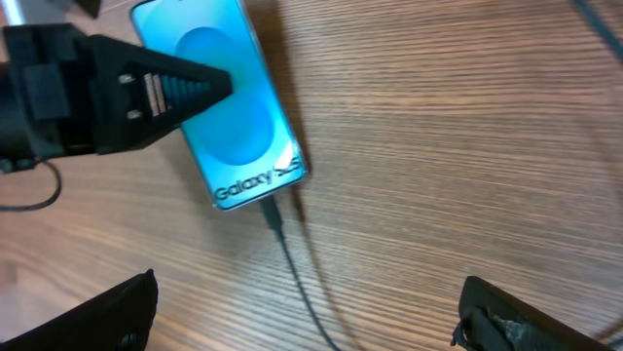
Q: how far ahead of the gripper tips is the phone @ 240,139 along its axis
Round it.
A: About 14 centimeters.
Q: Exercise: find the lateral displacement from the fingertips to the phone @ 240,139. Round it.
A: Estimate: 5 centimeters to the left.
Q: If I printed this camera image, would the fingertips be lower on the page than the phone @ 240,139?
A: Yes.
